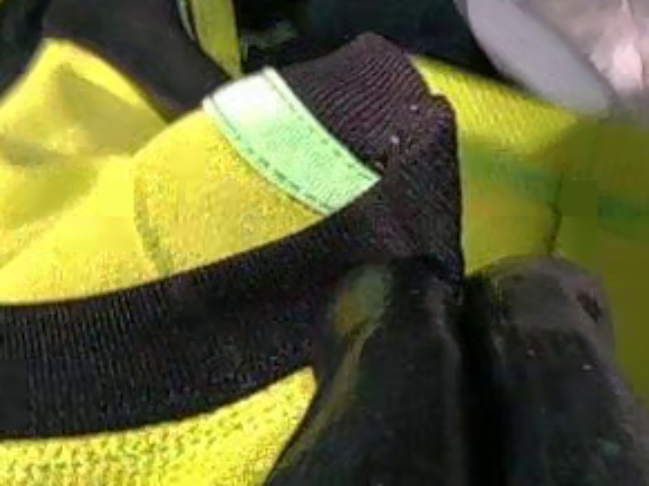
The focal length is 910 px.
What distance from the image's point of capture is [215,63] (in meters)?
0.180

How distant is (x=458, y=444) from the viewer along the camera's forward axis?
63 mm

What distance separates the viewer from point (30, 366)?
0.350ft

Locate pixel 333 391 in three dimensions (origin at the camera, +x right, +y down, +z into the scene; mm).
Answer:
(1, 12, 71)

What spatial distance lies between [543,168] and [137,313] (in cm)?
10.3

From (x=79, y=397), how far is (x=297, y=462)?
4.8 centimetres

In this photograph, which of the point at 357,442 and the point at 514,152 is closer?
the point at 357,442

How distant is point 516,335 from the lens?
75 mm

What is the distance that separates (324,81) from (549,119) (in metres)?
0.076

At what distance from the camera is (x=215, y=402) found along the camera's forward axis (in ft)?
0.351

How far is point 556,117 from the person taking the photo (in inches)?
7.35

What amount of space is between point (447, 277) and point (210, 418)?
0.034 metres

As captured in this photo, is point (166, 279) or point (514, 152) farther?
point (514, 152)

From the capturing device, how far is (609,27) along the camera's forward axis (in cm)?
83.5

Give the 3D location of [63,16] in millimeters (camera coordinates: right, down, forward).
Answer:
(-53, -46, 191)

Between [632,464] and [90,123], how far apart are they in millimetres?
126

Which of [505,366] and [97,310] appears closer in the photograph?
[505,366]

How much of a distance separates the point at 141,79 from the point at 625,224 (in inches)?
3.81

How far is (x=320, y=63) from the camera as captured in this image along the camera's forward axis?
0.429 feet

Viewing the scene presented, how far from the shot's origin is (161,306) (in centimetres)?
10.8

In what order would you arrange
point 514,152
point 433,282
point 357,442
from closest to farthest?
point 357,442, point 433,282, point 514,152

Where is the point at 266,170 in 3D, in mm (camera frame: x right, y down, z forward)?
(-7, -9, 119)

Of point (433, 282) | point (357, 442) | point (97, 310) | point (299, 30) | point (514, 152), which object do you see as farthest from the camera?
point (299, 30)
